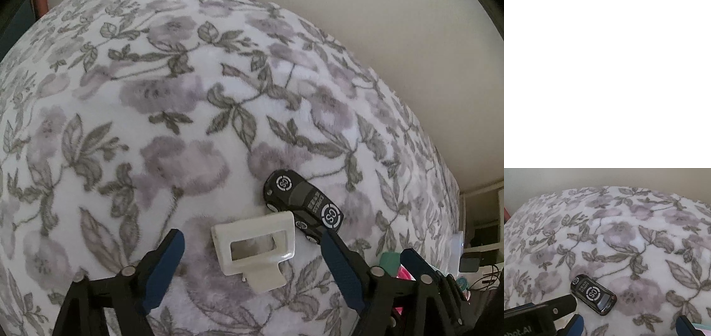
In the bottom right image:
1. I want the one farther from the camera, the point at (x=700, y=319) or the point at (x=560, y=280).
The point at (x=560, y=280).
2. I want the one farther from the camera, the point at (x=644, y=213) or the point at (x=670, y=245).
The point at (x=644, y=213).
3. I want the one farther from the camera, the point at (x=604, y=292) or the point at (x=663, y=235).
The point at (x=663, y=235).
